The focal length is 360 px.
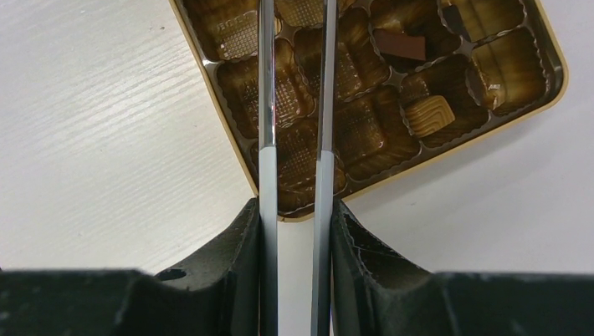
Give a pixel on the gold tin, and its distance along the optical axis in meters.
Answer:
(497, 67), 0.208 meters

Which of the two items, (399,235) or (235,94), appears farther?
(399,235)

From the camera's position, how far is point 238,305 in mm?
71

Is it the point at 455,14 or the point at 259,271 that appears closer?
the point at 259,271

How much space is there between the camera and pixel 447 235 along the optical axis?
246mm

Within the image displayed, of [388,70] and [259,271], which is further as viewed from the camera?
[388,70]

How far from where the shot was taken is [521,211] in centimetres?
25.0

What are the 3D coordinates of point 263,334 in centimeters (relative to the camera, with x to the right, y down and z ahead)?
(-1.0, 4.9, 10.7)

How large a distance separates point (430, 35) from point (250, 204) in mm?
148

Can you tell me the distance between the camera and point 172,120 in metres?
0.233

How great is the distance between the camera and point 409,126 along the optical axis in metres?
0.198

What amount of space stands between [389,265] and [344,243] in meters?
0.018

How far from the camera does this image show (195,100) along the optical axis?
0.234 meters

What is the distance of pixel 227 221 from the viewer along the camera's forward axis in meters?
0.236

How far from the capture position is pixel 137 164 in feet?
0.762

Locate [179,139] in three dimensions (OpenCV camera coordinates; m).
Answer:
(-0.076, -0.019, 0.234)

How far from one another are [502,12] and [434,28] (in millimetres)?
40

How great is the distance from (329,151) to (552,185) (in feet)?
0.700
